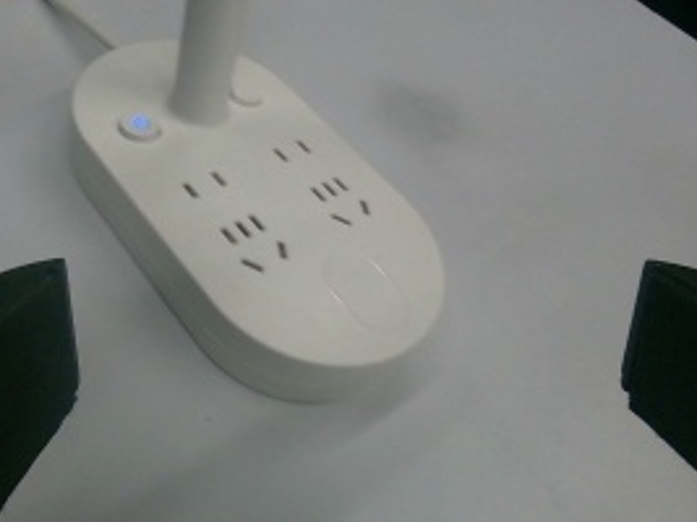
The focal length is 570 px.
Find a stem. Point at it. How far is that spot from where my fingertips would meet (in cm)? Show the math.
Where the fingertips would meet: at (349, 272), depth ~ 11.2 cm
Stem: at (210, 16), depth ~ 19.4 cm
Forward = object depth - fingertip depth = 19.4 - 11.2 = 8.2 cm
Right of the fingertips ~ -4.0 cm
Down from the fingertips ~ -8.3 cm
Total distance = sqrt(forward**2 + right**2 + down**2) = sqrt(8.2**2 + (-4.0)**2 + (-8.3)**2) = 12.3 cm
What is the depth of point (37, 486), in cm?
16.0
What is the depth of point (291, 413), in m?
0.20
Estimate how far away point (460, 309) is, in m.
0.24
